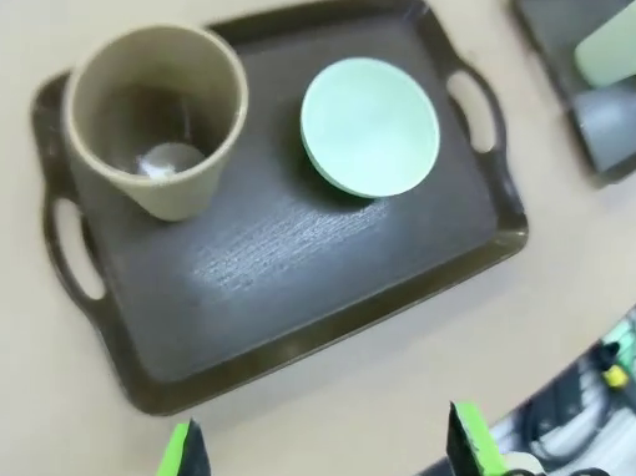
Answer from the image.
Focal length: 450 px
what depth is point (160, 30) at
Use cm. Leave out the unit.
20.3
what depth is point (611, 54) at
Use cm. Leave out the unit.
44.1
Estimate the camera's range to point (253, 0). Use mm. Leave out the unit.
392
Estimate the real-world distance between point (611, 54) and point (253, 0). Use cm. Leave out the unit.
42.2
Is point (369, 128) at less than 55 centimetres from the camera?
Yes.
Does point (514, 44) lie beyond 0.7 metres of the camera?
No.
